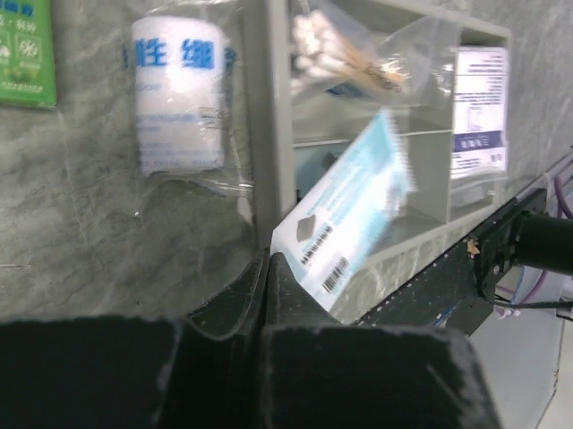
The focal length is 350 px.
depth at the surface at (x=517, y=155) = 41 centimeters
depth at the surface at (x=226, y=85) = 13 centimeters
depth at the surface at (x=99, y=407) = 3 centimeters
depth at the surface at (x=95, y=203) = 14 centimeters
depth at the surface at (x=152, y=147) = 12 centimeters
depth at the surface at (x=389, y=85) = 22 centimeters
